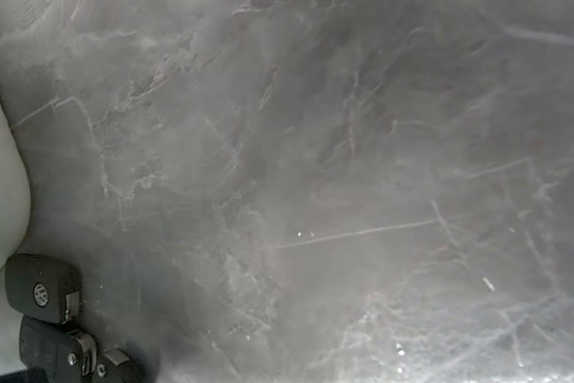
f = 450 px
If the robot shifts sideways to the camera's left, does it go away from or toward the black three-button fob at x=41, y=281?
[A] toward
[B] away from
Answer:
[A]
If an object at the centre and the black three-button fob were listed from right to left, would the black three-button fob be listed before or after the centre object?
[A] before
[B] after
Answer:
[B]
